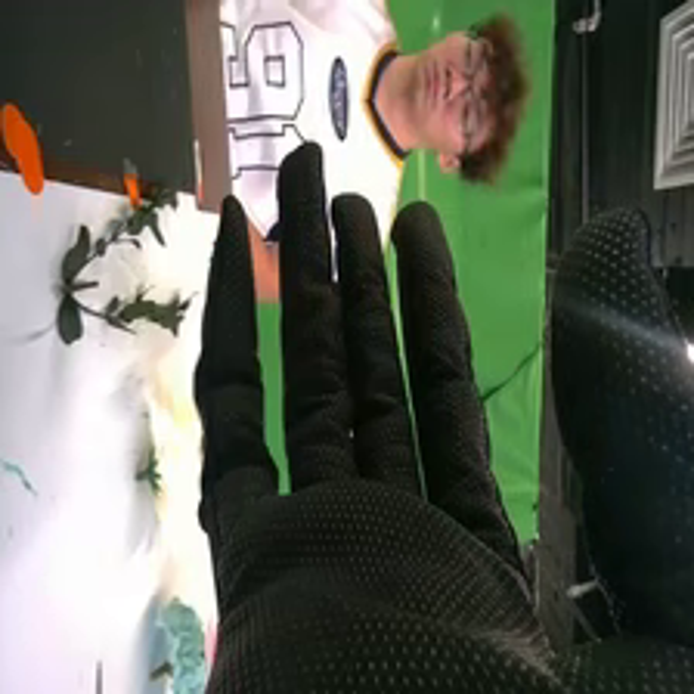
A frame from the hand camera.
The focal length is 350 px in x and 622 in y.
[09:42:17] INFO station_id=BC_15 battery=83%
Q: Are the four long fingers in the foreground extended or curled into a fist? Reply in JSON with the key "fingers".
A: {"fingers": "extended"}
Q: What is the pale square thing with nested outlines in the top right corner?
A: It looks like a white vent cover with concentric square ridges.
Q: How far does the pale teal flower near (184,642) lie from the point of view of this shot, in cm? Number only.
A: 22.1
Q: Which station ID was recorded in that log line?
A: BC_15
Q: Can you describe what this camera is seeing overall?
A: The view is turned sideways, with a black dotted glove filling the foreground. Behind it, a person with curly hair and glasses stands in a white jersey in front of a bright green backdrop. Leafy sprigs and a pale teal, flower-like thing lie against a white surface on the left.
